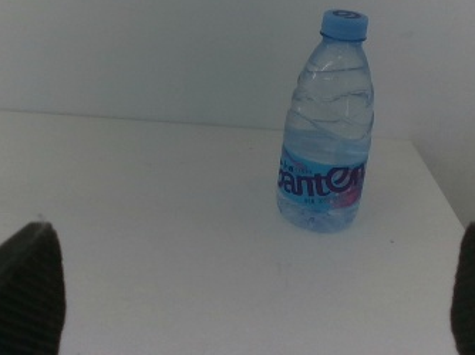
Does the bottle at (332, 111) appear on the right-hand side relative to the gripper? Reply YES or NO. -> YES
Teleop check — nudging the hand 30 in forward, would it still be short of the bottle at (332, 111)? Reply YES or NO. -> NO
